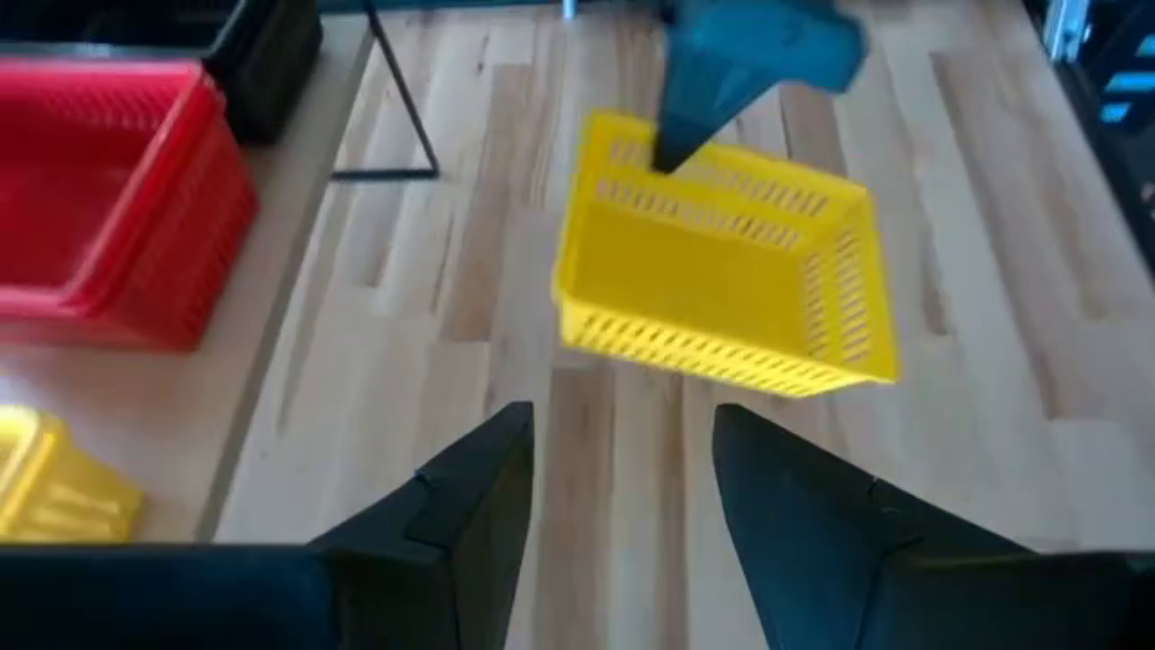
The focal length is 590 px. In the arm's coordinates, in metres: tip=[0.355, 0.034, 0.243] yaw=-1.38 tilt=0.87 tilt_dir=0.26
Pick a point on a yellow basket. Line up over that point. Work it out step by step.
Yellow basket: at (719, 278)
Spot straight below the gripper: (636, 586)
Error right in the image ≈ 0.050 m
Error up in the image ≈ 0.135 m
Image right, in the arm's axes = (cos(yaw), sin(yaw)) = (cos(-1.38), sin(-1.38)) = (0.190, -0.982)
Image up, in the arm's axes = (-sin(yaw), cos(yaw)) = (0.982, 0.190)
Move = error right × image right + error up × image up = 0.050 × (0.190, -0.982) + 0.135 × (0.982, 0.190) = (0.142, -0.023) m
Target = tip + move = (0.355, 0.034) + (0.142, -0.023) = (0.497, 0.011) m
Length of the move = √(0.142² + (-0.023)²) = 0.144 m
Already lined up (within 0.02 m)? 0.144 ≥ 0.02, so no
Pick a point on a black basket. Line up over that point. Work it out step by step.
Black basket: at (249, 37)
Spot straight below the gripper: (636, 586)
Error right in the image ≈ -0.167 m
Error up in the image ≈ 0.211 m
Image right, in the arm's axes = (cos(yaw), sin(yaw)) = (cos(-1.38), sin(-1.38)) = (0.190, -0.982)
Image up, in the arm's axes = (-sin(yaw), cos(yaw)) = (0.982, 0.190)
Move = error right × image right + error up × image up = -0.167 × (0.190, -0.982) + 0.211 × (0.982, 0.190) = (0.175, 0.204) m
Target = tip + move = (0.355, 0.034) + (0.175, 0.204) = (0.530, 0.238) m
Length of the move = √(0.175² + 0.204²) = 0.269 m
Already lined up (within 0.02 m)? 0.269 ≥ 0.02, so no
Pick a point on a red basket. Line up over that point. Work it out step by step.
Red basket: at (147, 159)
Spot straight below the gripper: (636, 586)
Error right in the image ≈ -0.172 m
Error up in the image ≈ 0.121 m
Image right, in the arm's axes = (cos(yaw), sin(yaw)) = (cos(-1.38), sin(-1.38)) = (0.190, -0.982)
Image up, in the arm's axes = (-sin(yaw), cos(yaw)) = (0.982, 0.190)
Move = error right × image right + error up × image up = -0.172 × (0.190, -0.982) + 0.121 × (0.982, 0.190) = (0.086, 0.192) m
Target = tip + move = (0.355, 0.034) + (0.086, 0.192) = (0.441, 0.226) m
Length of the move = √(0.086² + 0.192²) = 0.210 m
Already lined up (within 0.02 m)? 0.210 ≥ 0.02, so no
